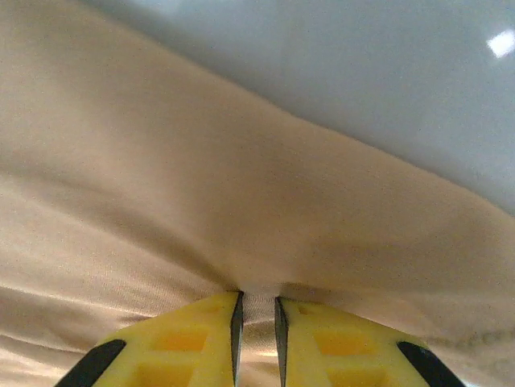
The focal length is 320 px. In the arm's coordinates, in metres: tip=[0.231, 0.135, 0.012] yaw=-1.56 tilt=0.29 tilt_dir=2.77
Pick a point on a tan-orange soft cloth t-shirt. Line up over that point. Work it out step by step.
Tan-orange soft cloth t-shirt: at (159, 189)
Spot straight below the gripper: (260, 306)
Gap right in the picture: about -0.022 m
Gap up in the picture: about 0.043 m
Picture right, in the arm's axes = (cos(yaw), sin(yaw)) = (cos(-1.56), sin(-1.56)) = (0.011, -1.000)
Picture up, in the arm's axes = (-sin(yaw), cos(yaw)) = (1.000, 0.011)
Move = gap right * picture right + gap up * picture up = -0.022 * (0.011, -1.000) + 0.043 * (1.000, 0.011) = (0.043, 0.022) m
Goal = tip + move = (0.231, 0.135) + (0.043, 0.022) = (0.274, 0.157) m
Length of the move = sqrt(0.043^2 + 0.022^2) = 0.048 m
Already lined up (within 0.02 m)? 0.048 >= 0.02, so no
